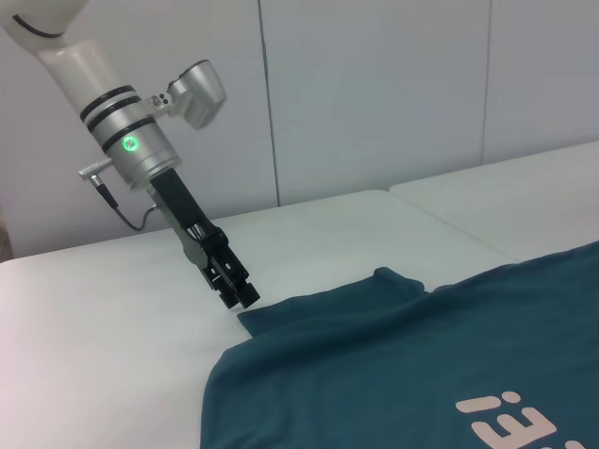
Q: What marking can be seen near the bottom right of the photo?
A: There are pale, rounded letter-like shapes printed there.
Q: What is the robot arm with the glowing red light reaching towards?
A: The light is green, not red; the arm reaches towards the cloth.
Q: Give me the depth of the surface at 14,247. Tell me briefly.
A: Maybe 32.2 inches.
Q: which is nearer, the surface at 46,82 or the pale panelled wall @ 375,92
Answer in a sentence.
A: I'd say the surface at 46,82.
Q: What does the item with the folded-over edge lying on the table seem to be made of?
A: Fabric
